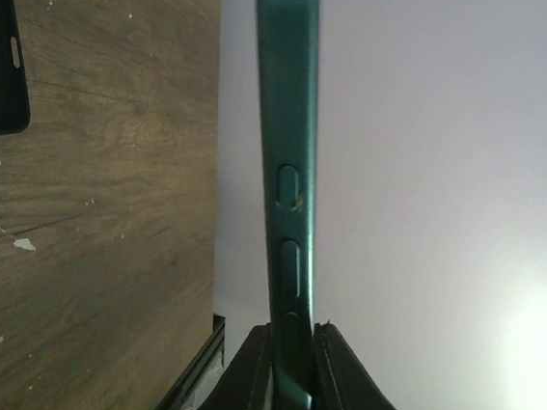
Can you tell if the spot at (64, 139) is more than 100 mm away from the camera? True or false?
True.
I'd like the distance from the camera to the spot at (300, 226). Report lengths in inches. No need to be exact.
3 in.
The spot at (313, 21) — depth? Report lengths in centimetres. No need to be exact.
6 cm.
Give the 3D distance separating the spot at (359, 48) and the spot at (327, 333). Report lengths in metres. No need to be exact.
0.66 m.
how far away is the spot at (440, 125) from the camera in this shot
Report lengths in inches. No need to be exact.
26 in.
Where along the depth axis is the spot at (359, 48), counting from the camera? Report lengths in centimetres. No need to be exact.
65 cm.
